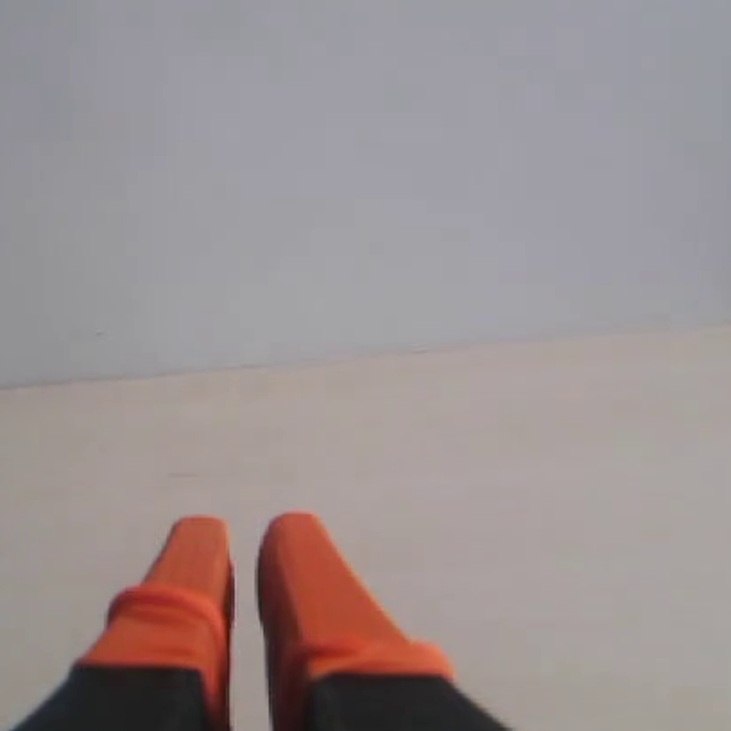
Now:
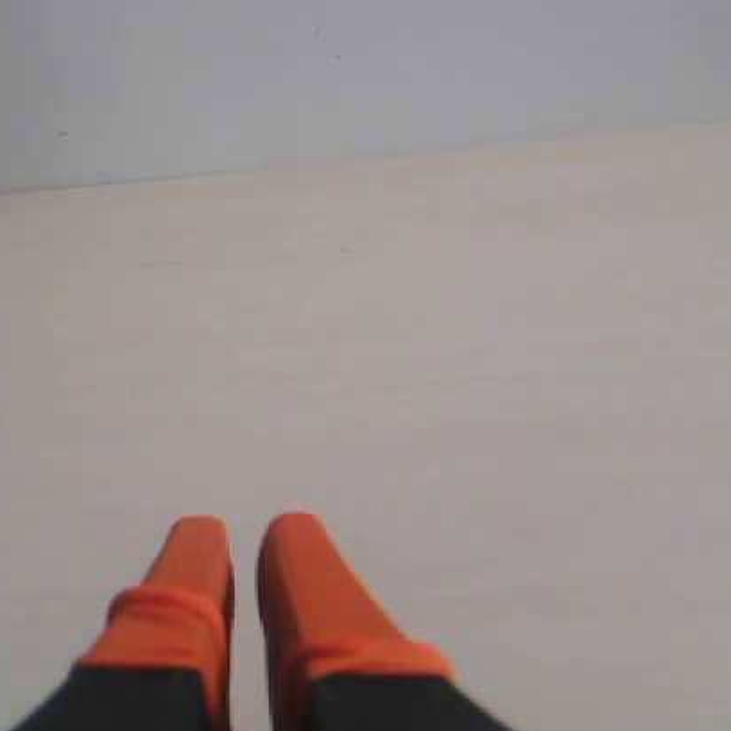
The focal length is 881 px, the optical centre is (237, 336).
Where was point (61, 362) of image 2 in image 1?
[95, 597]
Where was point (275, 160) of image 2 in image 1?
[292, 364]
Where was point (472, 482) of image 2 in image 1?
out of view
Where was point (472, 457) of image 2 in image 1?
hidden
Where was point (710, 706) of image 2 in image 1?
out of view
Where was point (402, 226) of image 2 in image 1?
[410, 446]
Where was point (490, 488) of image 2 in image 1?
out of view
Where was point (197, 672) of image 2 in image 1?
on the gripper
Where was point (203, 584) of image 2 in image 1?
on the gripper
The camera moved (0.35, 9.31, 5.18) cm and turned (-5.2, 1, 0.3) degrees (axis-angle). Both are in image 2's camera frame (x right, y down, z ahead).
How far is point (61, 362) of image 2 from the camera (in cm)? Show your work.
Match in image 1: (95, 597)
Lens distortion: small
With the camera's turn undone = (95, 597) rotated by (5.2, -1, -0.3) degrees = (84, 513)
Shift in y = 513 - 362 = 151 px
Pixels from centre = 513 - 336 = 177 px
Depth = (focal length * move down - pixels from centre * move ahead) / shift = (881 * 9.31 - 177 * 5.18) / 151 = (8202.11 - 916.86) / 151 = 7285.25 / 151 = 48.2 cm
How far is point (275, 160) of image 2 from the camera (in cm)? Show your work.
Match in image 1: (292, 364)
Lens distortion: small
With the camera's turn undone = (292, 364) rotated by (5.2, -1, -0.3) degrees = (277, 284)
Shift in y = 284 - 160 = 124 px
Pixels from centre = 284 - 336 = -52 px
Depth = (focal length * move down - pixels from centre * move ahead) / shift = (881 * 9.31 - (-52) * 5.18) / 124 = (8202.11 - (-269.36)) / 124 = 8471.47 / 124 = 68.3 cm
